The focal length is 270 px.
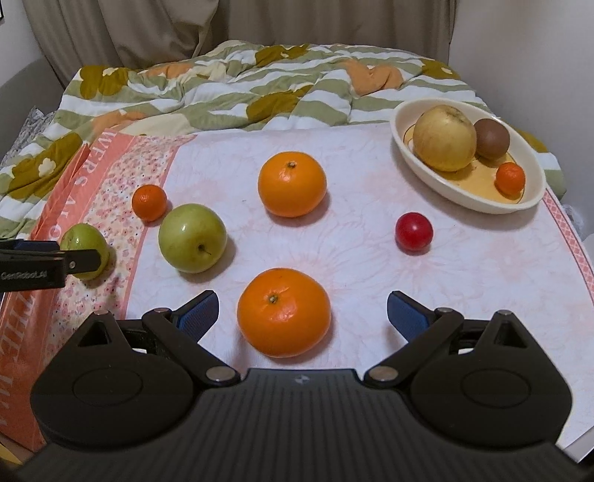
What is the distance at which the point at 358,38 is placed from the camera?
1.134m

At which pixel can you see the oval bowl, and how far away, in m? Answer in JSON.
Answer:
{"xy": [535, 193], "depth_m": 0.213}

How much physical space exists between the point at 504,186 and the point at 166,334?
311 mm

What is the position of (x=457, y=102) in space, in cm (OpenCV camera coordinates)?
(21.6, -17.4, 31.0)

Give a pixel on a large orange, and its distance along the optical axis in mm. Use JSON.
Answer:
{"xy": [284, 312], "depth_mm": 151}

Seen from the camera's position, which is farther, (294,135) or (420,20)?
(420,20)

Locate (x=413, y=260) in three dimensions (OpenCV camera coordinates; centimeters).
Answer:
(9.2, 2.6, 21.3)

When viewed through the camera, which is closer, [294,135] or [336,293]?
[336,293]

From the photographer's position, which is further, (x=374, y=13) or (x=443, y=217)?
(x=374, y=13)

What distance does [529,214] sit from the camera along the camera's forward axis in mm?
231

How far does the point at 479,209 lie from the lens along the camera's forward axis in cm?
21.7

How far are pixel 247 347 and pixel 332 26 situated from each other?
1.412m

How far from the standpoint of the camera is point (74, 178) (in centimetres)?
29.5

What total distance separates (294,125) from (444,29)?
1.079 m

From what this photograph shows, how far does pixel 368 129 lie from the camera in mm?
321

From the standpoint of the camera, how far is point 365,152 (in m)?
0.294

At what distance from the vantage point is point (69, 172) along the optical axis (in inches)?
11.39

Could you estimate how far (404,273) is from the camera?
20.6 centimetres

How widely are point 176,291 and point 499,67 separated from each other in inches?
47.19
